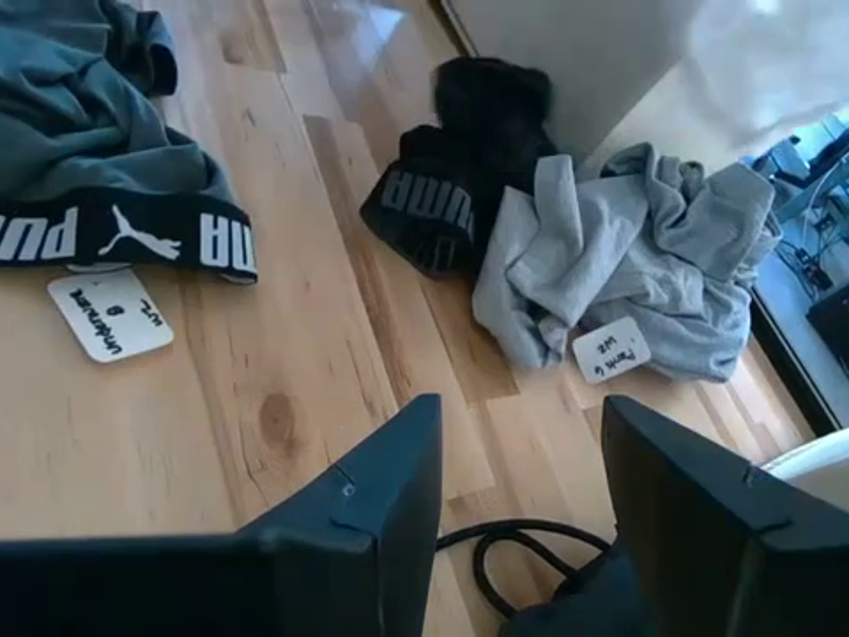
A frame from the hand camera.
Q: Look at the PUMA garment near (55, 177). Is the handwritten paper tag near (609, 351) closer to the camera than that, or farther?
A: farther
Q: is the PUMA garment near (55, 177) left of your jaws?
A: yes
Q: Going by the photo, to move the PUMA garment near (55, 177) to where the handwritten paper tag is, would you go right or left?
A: right
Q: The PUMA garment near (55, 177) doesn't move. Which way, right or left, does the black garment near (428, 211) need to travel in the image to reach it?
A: left
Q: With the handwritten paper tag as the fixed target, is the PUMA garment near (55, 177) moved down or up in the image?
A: down
